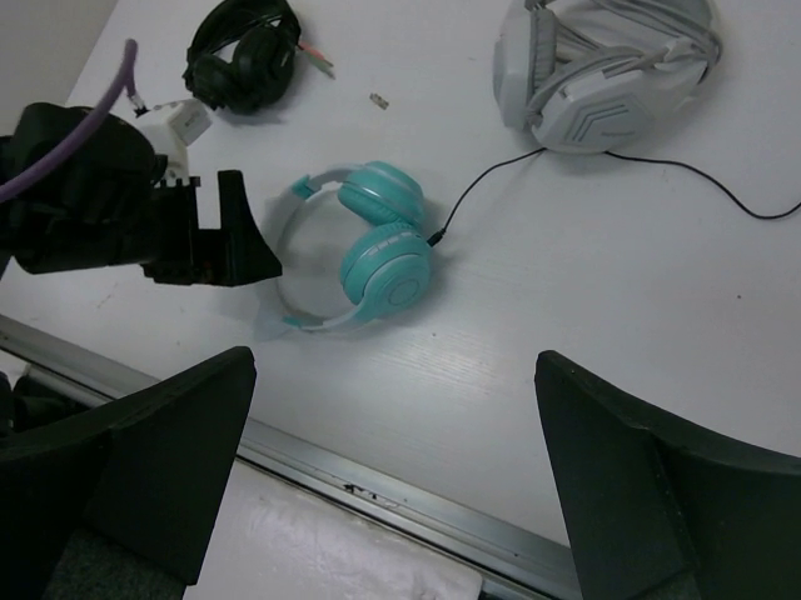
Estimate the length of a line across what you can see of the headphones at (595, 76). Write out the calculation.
Physical span ≈ 18.2 cm
Edge pixels: (493, 76), (705, 76)
Span in pixels = 705 - 493 = 212 px
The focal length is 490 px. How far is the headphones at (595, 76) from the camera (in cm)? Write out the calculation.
Depth = focal length × physical span / span in pixels = 490 × 18.2 / 212 = 42.1 cm
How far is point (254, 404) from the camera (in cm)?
51.3
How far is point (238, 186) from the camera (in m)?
0.417
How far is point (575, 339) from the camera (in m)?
0.433
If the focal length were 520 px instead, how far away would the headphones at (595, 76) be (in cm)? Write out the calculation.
Depth = focal length × physical span / span in pixels = 520 × 18.2 / 212 = 44.6 cm
